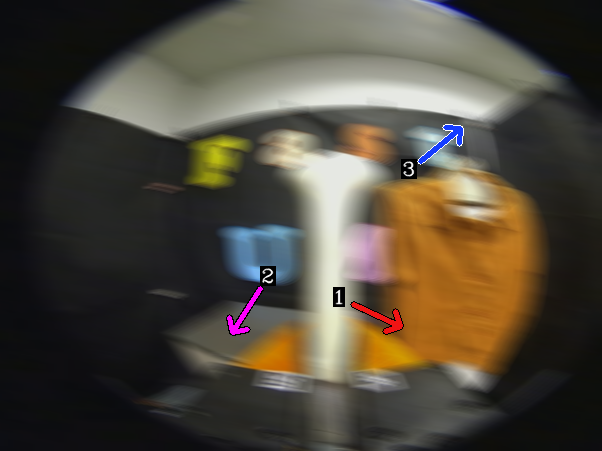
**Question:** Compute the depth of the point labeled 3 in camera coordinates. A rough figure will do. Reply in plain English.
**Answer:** Looking through the camera, the point labeled 3 is about 88 cm away.

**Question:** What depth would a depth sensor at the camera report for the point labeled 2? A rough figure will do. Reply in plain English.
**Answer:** Seen from the camera, the point labeled 2 lies at a depth of 47 cm.

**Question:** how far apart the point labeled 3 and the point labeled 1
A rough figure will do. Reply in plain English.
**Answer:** Measured point to point, the point labeled 3 and the point labeled 1 are 137 cm apart.

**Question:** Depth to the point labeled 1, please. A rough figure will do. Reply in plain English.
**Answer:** From the lens, the point labeled 1 is about 37 cm away.

